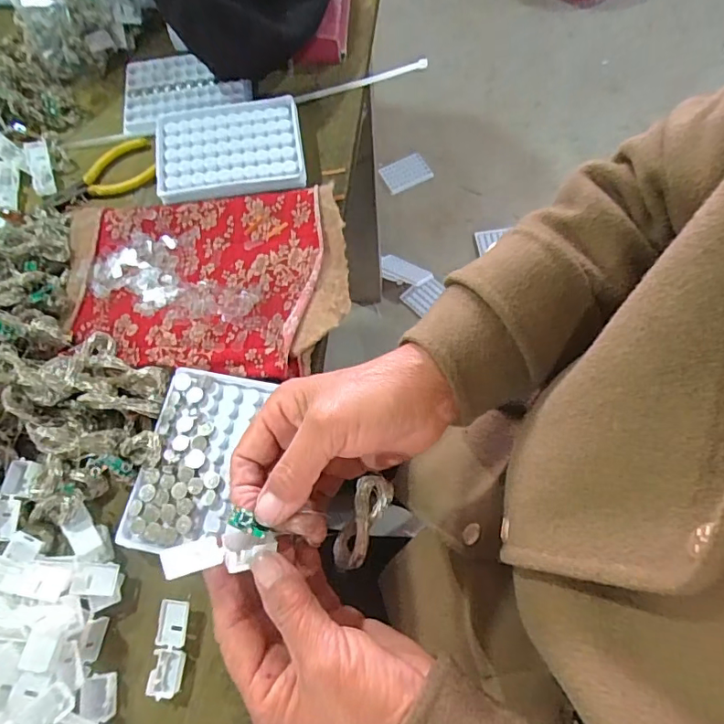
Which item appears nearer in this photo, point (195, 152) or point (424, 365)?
point (424, 365)

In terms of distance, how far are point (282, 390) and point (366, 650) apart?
0.13 meters

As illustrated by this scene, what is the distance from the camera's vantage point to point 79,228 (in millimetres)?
444

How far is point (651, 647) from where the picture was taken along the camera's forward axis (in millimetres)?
197

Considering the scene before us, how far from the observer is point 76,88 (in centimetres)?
52.9

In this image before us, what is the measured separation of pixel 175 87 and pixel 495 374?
0.44 metres

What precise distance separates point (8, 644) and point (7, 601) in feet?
0.08

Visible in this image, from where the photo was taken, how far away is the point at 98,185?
0.47 m

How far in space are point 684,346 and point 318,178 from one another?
0.35 metres

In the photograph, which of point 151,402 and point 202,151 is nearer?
point 151,402

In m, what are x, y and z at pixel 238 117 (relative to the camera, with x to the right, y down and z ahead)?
(-0.114, -0.224, 0.467)

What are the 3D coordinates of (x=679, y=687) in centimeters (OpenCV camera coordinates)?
(11.4, 11.7, 18.3)

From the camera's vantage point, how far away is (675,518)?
0.19 metres

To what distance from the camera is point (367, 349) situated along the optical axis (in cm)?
115.2

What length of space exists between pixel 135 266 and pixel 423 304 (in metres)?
0.83

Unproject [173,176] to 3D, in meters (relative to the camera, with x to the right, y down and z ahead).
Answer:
(-0.166, -0.162, 0.446)

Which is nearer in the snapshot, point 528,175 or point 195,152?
point 195,152

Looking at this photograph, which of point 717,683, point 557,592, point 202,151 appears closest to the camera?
point 717,683

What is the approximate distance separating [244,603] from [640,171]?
318 mm

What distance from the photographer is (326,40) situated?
1.592ft

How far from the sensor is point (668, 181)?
26.9 centimetres

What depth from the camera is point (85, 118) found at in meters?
0.52

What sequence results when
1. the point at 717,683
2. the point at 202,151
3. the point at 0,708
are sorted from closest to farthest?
the point at 717,683 → the point at 0,708 → the point at 202,151
